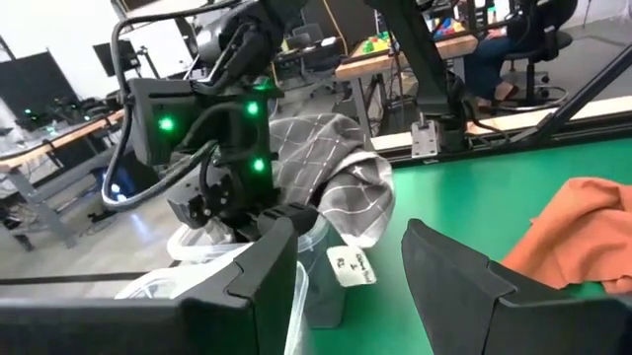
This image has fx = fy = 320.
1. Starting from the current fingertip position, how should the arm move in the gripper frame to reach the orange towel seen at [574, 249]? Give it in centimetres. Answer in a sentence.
Measured from the fingertips in the gripper frame, the orange towel seen at [574, 249] lies 26.6 centimetres right, 13.3 centimetres down and 20.1 centimetres forward.
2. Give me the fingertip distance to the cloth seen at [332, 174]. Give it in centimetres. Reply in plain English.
Straight-line range from the fingertips to the cloth seen at [332, 174]: 26.1 centimetres.
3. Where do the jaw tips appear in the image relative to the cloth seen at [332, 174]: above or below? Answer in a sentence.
The jaw tips appear below the cloth seen at [332, 174] in the image.
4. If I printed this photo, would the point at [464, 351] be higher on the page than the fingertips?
No.
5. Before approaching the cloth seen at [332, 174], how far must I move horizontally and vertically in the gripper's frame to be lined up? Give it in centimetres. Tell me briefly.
Go 0.4 centimetres right and 6.3 centimetres down.
